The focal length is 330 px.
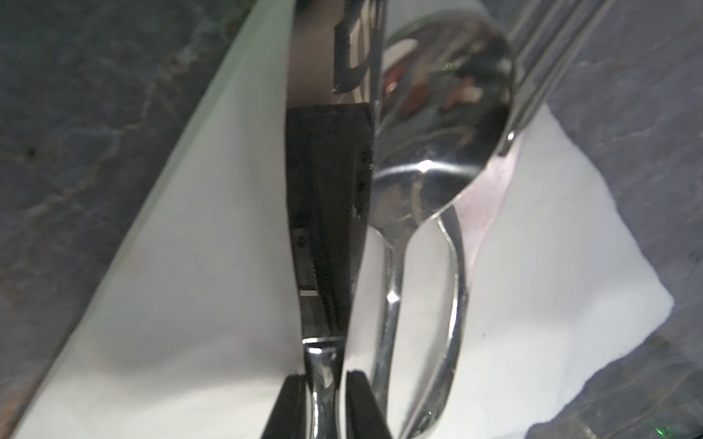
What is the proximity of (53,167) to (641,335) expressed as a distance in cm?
22.2

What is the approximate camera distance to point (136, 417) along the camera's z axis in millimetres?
90

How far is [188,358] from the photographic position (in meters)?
0.085

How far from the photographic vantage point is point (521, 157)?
87 mm

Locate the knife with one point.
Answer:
[331, 171]

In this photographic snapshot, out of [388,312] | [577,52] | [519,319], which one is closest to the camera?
[577,52]

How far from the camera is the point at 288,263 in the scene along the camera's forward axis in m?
0.080

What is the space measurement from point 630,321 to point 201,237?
6.90 inches

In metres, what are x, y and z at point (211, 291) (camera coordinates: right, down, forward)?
(-0.033, 0.016, 0.077)

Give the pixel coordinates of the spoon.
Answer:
(440, 119)

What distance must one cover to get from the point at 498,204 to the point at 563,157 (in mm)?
20

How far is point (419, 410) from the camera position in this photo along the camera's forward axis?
5.30 inches

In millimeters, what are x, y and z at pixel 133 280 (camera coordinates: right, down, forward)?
(-48, 13, 69)

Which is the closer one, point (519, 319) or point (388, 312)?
point (388, 312)

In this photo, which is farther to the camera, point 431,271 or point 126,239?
point 431,271

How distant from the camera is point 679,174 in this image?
11.7 cm

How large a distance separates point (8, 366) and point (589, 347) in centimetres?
20.0

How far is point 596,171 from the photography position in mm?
101

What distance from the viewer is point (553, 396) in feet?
0.554
